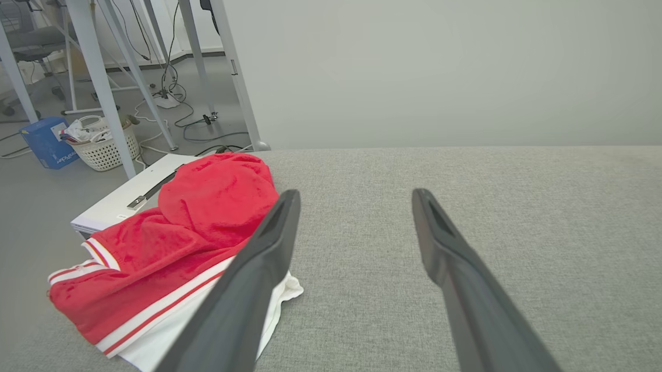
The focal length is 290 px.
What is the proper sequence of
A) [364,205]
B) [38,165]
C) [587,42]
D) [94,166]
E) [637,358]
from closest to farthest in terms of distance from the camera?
[637,358] → [364,205] → [587,42] → [94,166] → [38,165]

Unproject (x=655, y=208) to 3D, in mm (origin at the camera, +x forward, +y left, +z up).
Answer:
(284, -359, -25)

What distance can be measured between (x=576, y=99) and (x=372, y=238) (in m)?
0.587

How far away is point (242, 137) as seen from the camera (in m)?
1.401

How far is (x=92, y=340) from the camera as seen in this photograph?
22.1 centimetres

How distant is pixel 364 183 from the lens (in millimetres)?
375

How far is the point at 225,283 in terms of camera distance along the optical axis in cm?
7.0

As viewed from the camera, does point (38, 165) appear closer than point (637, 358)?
No

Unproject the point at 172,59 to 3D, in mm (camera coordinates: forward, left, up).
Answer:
(2594, 1435, 1153)

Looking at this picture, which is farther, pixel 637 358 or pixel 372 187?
pixel 372 187

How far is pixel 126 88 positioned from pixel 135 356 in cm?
259.6

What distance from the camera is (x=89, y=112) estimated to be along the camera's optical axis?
1841 mm

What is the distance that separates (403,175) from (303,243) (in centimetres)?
16.6

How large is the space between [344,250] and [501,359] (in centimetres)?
23.8

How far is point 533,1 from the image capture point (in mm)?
472

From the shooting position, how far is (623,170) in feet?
1.142

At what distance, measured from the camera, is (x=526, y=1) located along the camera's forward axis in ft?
1.555

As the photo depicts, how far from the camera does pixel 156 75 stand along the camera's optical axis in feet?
7.719

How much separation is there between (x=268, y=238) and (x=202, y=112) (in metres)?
1.839

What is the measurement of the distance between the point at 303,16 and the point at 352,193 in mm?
413

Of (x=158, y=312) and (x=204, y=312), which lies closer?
(x=204, y=312)

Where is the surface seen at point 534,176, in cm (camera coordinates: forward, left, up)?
(35.1, -26.3, 1.2)

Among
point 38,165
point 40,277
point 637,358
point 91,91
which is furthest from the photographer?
point 91,91
